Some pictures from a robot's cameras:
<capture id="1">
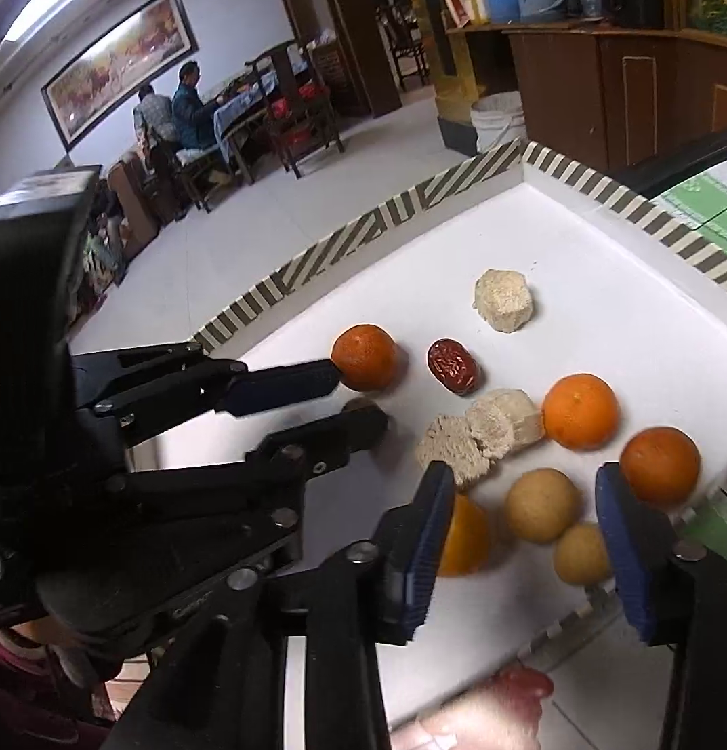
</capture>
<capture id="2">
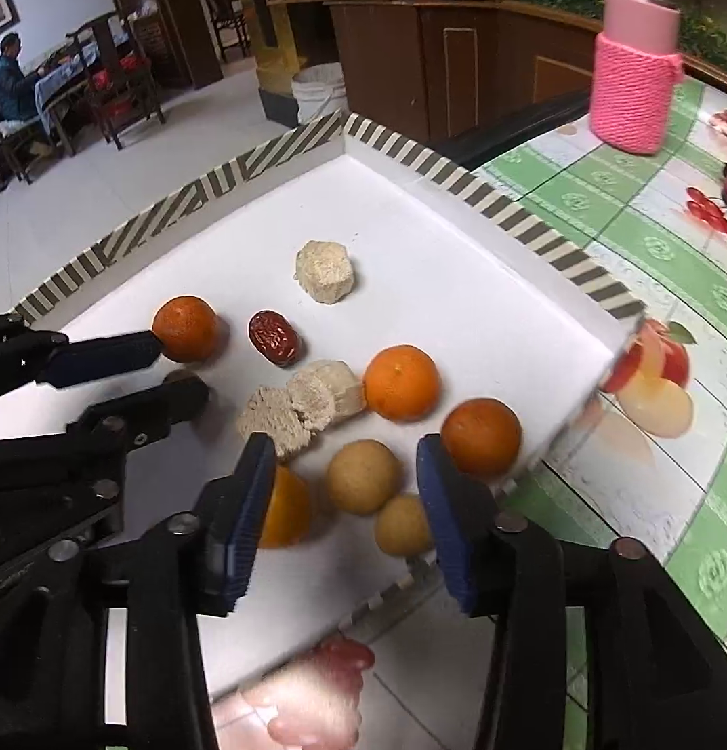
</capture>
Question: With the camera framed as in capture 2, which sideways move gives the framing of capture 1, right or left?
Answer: left

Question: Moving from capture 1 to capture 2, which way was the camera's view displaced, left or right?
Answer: right

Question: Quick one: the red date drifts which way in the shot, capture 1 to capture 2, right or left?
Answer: left

